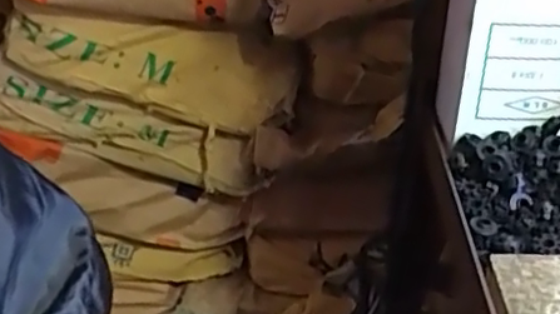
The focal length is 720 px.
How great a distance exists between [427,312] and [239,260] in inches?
24.82

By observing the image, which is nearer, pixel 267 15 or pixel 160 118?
pixel 267 15

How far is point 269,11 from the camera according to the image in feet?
3.309

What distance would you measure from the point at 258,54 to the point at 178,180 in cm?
25.7

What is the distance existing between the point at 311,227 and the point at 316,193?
3.05 inches

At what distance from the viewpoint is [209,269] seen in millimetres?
1390

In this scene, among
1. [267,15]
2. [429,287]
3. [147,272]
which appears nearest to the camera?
[429,287]

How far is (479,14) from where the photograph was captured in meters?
0.513

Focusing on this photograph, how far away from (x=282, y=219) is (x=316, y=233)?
65 millimetres

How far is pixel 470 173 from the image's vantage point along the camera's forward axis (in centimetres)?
52.9

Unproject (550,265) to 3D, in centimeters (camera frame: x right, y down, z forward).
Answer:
(16.7, 6.7, 44.5)

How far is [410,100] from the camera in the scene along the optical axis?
66.0 centimetres

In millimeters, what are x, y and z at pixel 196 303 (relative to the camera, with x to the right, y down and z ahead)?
(-156, 273, 1410)

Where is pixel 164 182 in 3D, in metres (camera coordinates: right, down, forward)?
(-0.201, 0.042, 1.299)

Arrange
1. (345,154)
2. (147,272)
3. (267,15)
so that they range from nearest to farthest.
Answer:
(267,15) < (345,154) < (147,272)

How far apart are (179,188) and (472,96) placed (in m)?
0.825

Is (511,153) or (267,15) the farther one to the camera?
(267,15)

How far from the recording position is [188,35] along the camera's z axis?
3.633ft

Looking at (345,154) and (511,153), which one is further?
(345,154)

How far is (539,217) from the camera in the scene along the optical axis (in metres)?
0.487

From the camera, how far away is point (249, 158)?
113.1 cm

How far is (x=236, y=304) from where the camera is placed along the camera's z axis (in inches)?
54.84

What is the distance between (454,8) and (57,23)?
754 millimetres
